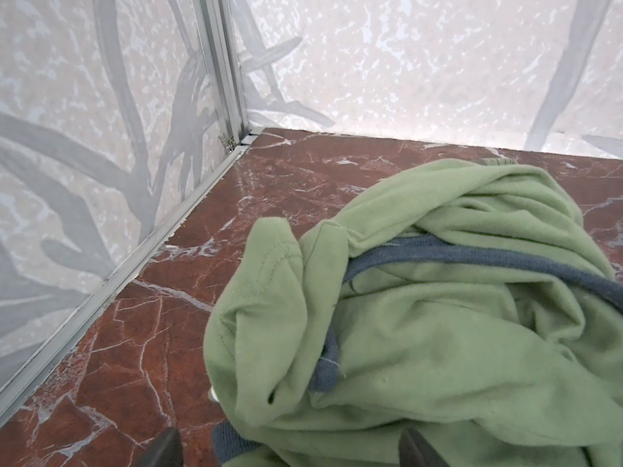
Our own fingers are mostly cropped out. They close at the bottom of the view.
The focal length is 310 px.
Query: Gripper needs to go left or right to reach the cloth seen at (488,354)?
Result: Right
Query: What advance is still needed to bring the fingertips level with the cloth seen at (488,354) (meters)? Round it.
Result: About 0.03m
